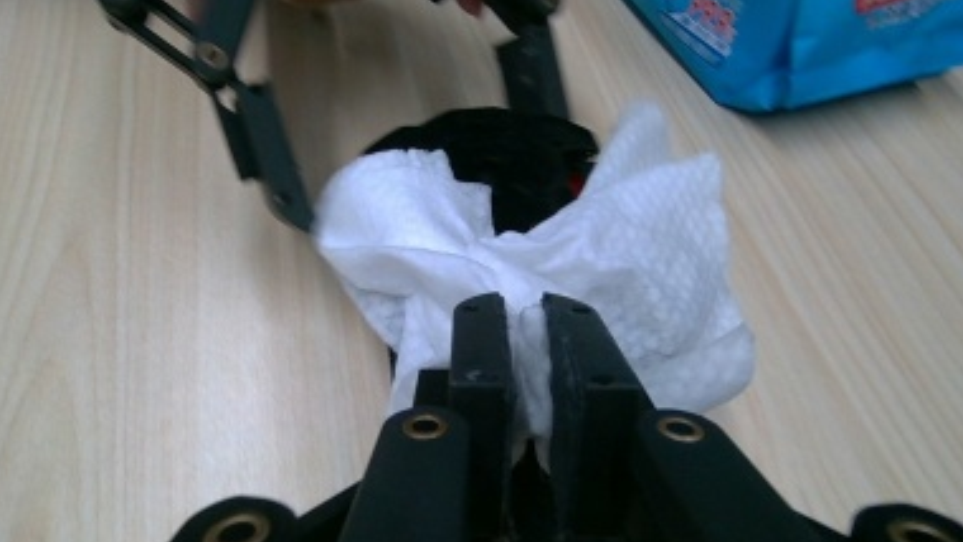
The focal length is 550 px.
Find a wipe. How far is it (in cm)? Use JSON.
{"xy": [629, 252], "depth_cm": 10.7}
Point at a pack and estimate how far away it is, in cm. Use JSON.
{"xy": [776, 51], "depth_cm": 20.0}
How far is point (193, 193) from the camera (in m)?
0.180
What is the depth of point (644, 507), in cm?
6.7
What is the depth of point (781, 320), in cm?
17.5
